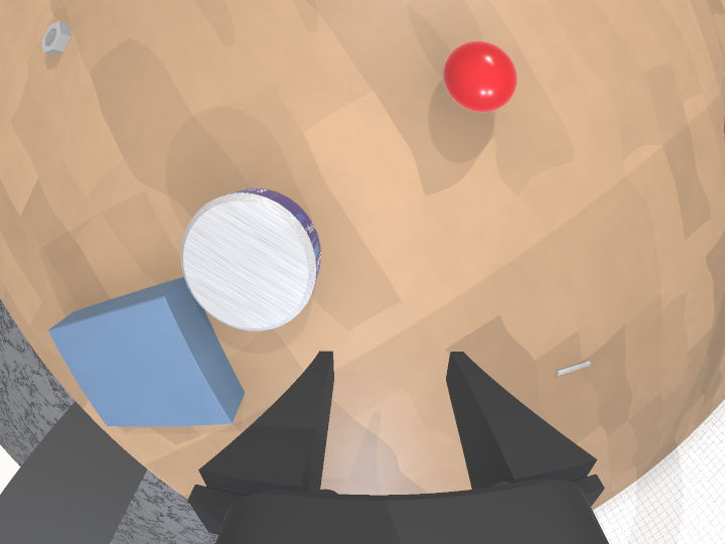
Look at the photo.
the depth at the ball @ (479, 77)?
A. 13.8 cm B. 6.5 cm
A
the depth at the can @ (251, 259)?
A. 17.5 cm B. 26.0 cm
A
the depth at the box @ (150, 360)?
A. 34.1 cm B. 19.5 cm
B
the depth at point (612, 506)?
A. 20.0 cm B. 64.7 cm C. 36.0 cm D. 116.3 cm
C
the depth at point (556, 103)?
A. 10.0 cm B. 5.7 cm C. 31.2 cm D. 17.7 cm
D
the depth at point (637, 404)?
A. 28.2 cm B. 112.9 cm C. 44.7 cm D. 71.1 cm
A
